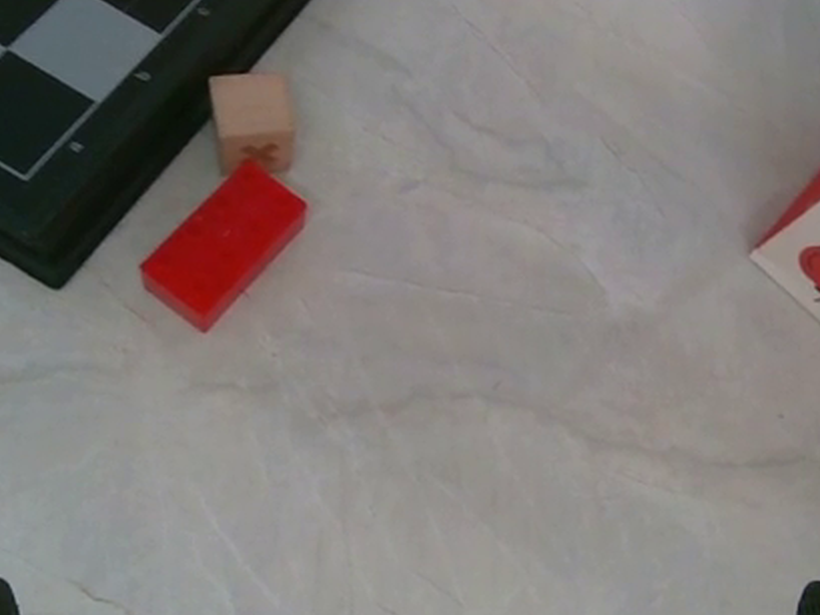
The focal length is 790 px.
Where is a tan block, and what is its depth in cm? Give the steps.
Position in the image: (253, 121)
Opposite edges: (250, 74), (253, 158)
Size in the image = √((253 - 250)² + (158 - 74)²) = 84 px
Real size ≈ 3.4 cm
Distance from the camera = focal length · real size / size in the image = 790 · 3.4 / 84 = 32.0 cm
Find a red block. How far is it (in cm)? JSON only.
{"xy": [225, 217], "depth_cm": 30.5}
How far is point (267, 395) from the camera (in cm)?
30.3
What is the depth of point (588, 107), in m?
0.387
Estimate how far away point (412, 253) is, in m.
0.338
